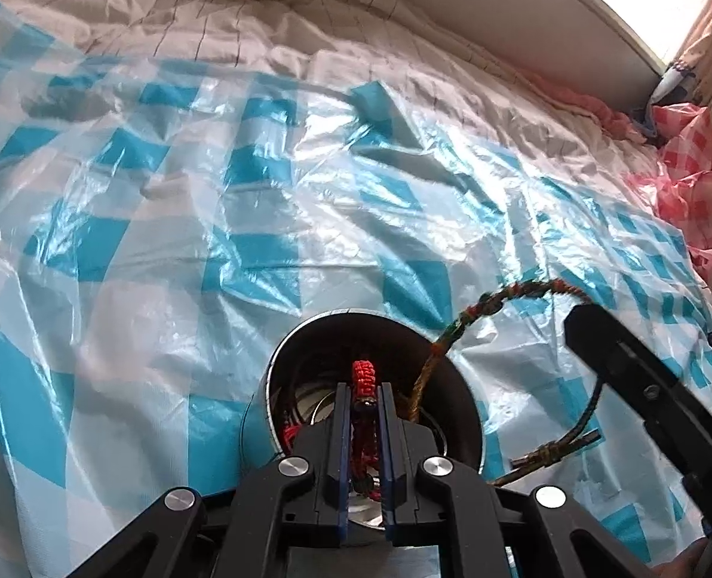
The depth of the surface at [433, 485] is 2.7 in.
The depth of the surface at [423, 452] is 3.2 in.
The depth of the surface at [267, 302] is 7.6 in.
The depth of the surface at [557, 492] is 2.4 in.
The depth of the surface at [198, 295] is 7.0 in.
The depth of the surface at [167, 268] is 7.1 in.
